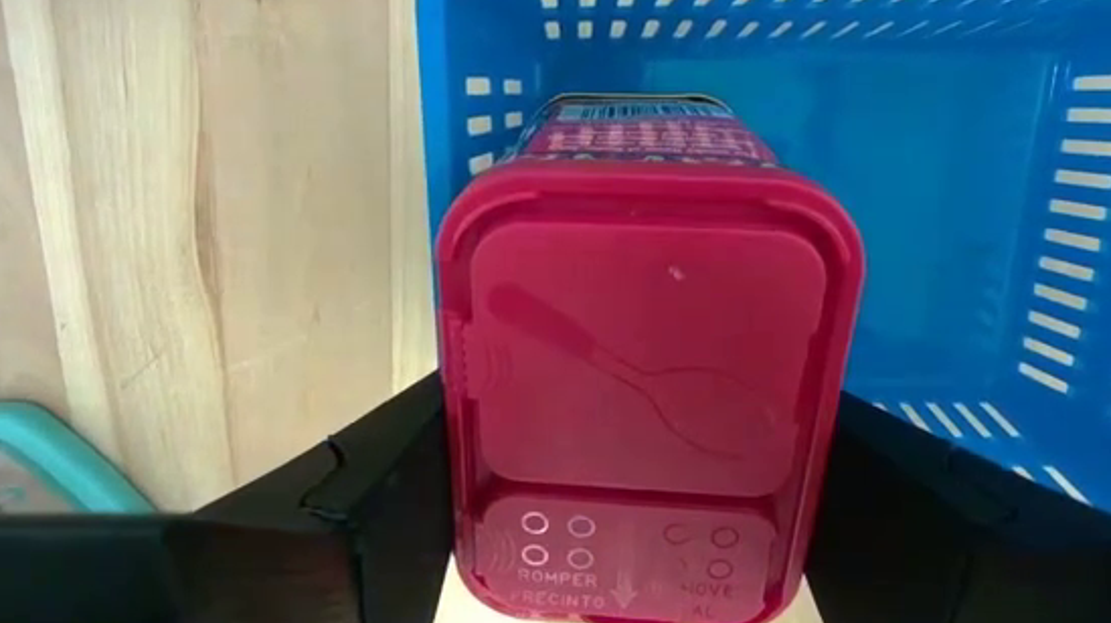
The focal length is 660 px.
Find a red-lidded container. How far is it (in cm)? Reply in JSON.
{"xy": [650, 259], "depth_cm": 7.0}
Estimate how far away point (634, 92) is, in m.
0.15
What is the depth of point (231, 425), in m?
0.19
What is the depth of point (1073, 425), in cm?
15.6
